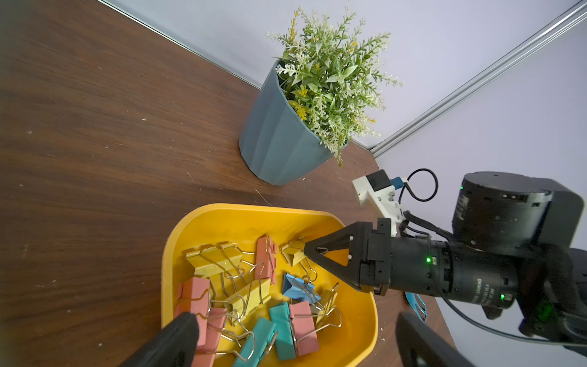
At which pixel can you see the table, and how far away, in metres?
(95,159), 0.196 metres

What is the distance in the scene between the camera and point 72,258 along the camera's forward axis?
15.9 cm

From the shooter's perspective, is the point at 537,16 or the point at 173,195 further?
the point at 537,16

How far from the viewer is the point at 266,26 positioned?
368 millimetres

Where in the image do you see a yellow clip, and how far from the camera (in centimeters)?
(293, 252), 29.0 centimeters

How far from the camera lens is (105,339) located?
0.502 feet

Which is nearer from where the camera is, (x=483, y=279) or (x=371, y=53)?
(x=483, y=279)

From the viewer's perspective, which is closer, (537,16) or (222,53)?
(222,53)

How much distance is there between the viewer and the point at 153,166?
228mm

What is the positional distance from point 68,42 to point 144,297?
0.889 ft

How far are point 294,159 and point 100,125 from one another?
211mm

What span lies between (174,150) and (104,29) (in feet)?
0.564

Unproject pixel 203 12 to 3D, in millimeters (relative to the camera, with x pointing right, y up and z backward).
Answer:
(-145, 280, -331)

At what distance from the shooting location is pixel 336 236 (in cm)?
25.0

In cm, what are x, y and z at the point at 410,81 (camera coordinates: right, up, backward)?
(31.4, 29.3, -55.2)

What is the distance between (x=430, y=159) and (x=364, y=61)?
55.4 cm

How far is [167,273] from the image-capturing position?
0.141 metres

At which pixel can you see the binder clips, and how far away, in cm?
[248, 298], 21.2 cm

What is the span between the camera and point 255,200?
301 millimetres

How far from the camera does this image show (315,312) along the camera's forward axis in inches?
10.46
